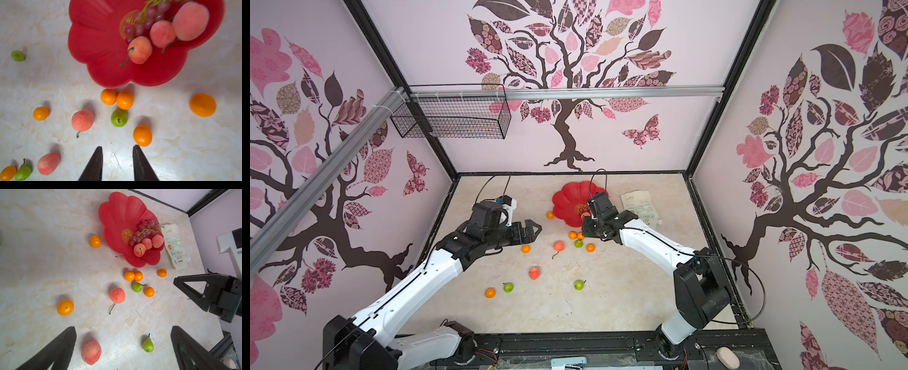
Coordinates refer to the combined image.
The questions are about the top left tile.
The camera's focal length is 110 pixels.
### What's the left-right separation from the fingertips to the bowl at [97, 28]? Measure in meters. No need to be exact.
0.04m to the left

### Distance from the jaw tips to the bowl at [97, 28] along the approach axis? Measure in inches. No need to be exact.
8in

